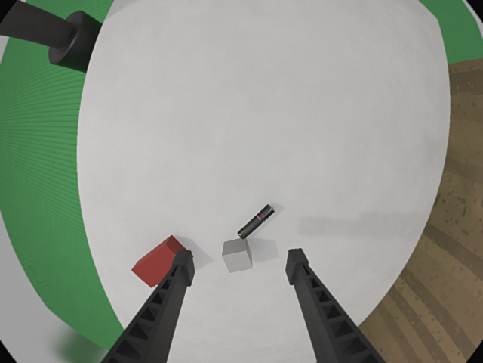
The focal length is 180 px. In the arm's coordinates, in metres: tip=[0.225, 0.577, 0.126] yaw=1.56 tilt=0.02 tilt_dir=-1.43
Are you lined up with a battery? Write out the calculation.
Battery: pixel (256, 221)
Where the gripper would land: (240, 215)
Error right in the picture ≈ 0.015 m
Error up in the picture ≈ -0.003 m
Picture right, in the arm's axes = (cos(yaw), sin(yaw)) = (cos(1.56), sin(1.56)) = (0.011, 1.000)
Picture up, in the arm's axes = (-sin(yaw), cos(yaw)) = (-1.000, 0.011)
Move = error right * picture right + error up * picture up = 0.015 * (0.011, 1.000) + (-0.003) * (-1.000, 0.011) = (0.003, 0.015) m
New position = tip + move = (0.225, 0.577) + (0.003, 0.015) = (0.228, 0.592) m
Length of the move = sqrt(0.003^2 + 0.015^2) = 0.015 m
Lined up (within 0.02 m)? 0.015 < 0.02, so yes
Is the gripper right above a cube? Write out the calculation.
Cube: pixel (237, 255)
Where the gripper would land: (240, 215)
Error right in the picture ≈ -0.004 m
Error up in the picture ≈ -0.032 m
Picture right, in the arm's axes = (cos(yaw), sin(yaw)) = (cos(1.56), sin(1.56)) = (0.011, 1.000)
Picture up, in the arm's axes = (-sin(yaw), cos(yaw)) = (-1.000, 0.011)
Move = error right * picture right + error up * picture up = -0.004 * (0.011, 1.000) + (-0.032) * (-1.000, 0.011) = (0.032, -0.004) m
New position = tip + move = (0.225, 0.577) + (0.032, -0.004) = (0.257, 0.573) m
Length of the move = sqrt(0.032^2 + (-0.004)^2) = 0.032 m
Lined up (within 0.02 m)? 0.032 >= 0.02, so no
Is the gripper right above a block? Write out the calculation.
Block: pixel (157, 262)
Where the gripper would land: (240, 215)
Error right in the picture ≈ -0.095 m
Error up in the picture ≈ -0.054 m
Picture right, in the arm's axes = (cos(yaw), sin(yaw)) = (cos(1.56), sin(1.56)) = (0.011, 1.000)
Picture up, in the arm's axes = (-sin(yaw), cos(yaw)) = (-1.000, 0.011)
Move = error right * picture right + error up * picture up = -0.095 * (0.011, 1.000) + (-0.054) * (-1.000, 0.011) = (0.053, -0.096) m
New position = tip + move = (0.225, 0.577) + (0.053, -0.096) = (0.278, 0.481) m
Length of the move = sqrt(0.053^2 + (-0.096)^2) = 0.110 m
Lined up (within 0.02 m)? 0.110 >= 0.02, so no
